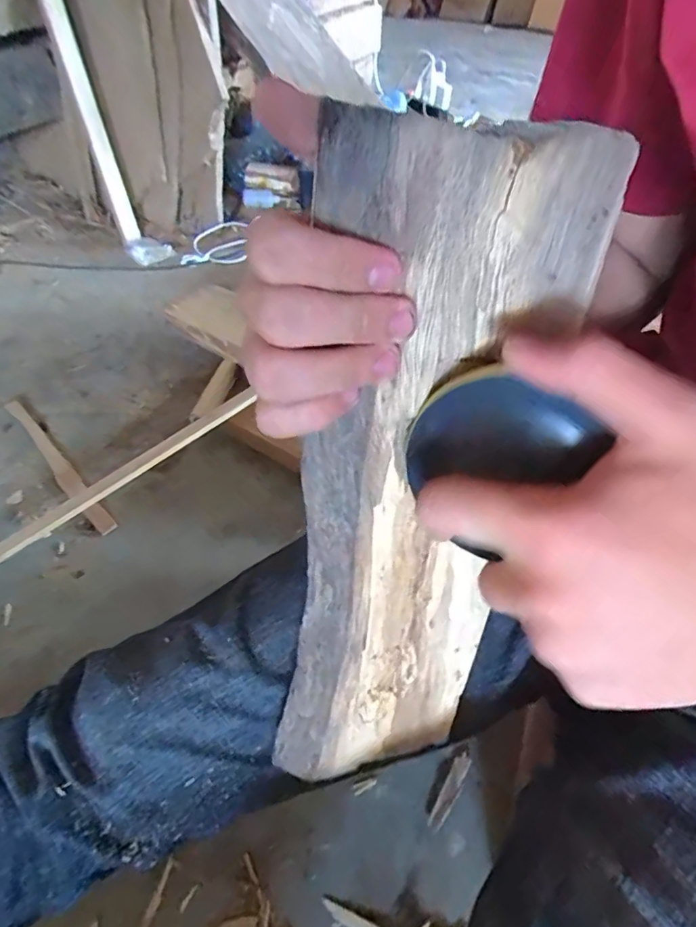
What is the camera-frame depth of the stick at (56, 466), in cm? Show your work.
Edge pixels: (10, 401), (108, 533)
Real size across the view ≈ 22.6 cm
Size in pixels = √((108 − 10)² + (533 − 401)²) = 164 px
Focal length ≈ 490 px
Distance from the camera = focal length × real size ÷ size in pixels = 490 × 22.6 ÷ 164 = 67.5 cm
